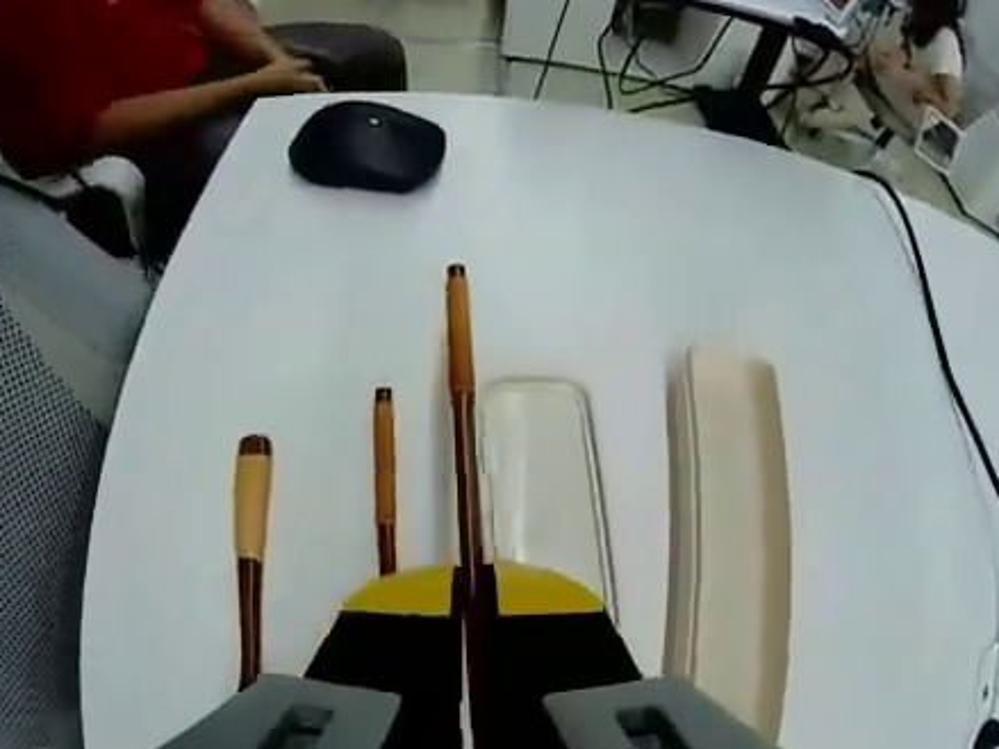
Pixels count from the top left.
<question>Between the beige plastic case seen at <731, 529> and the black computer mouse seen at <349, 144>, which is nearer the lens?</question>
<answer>Going with the beige plastic case.</answer>
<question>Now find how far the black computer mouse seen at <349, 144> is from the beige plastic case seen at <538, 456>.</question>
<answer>Just about 19.9 centimetres.</answer>
